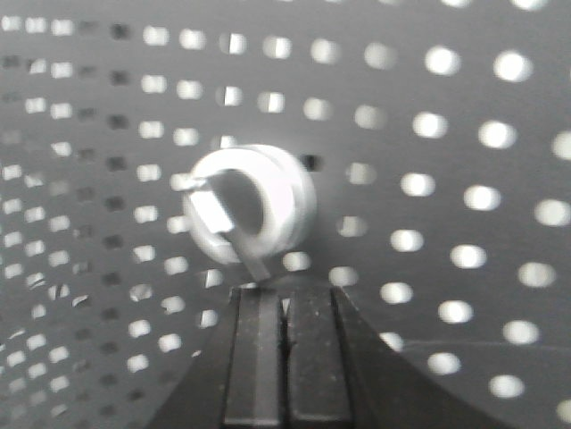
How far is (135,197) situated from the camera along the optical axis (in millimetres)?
182

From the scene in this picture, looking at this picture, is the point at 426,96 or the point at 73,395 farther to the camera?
the point at 73,395

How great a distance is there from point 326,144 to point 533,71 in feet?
0.204

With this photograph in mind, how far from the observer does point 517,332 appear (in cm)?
13.4

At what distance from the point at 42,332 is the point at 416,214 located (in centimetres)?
16.9

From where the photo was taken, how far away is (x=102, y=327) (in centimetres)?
18.8

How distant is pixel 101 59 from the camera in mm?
181

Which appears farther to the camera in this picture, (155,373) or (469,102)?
(155,373)

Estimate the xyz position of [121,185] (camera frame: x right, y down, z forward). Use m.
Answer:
(-0.067, -0.006, 0.184)

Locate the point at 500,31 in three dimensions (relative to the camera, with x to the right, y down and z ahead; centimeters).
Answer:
(6.0, -4.6, 12.2)

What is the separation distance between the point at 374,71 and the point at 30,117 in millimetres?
154

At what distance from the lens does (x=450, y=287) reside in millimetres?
139

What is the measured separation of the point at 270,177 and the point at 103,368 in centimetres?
11.9

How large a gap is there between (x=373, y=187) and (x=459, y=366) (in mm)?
64

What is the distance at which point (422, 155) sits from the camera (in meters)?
0.135

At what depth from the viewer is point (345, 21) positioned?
0.138 m

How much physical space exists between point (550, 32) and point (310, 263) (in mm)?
99

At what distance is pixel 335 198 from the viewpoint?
149mm

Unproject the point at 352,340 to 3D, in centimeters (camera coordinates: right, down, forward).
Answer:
(1.3, 2.6, 8.4)

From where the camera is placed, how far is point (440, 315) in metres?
0.142
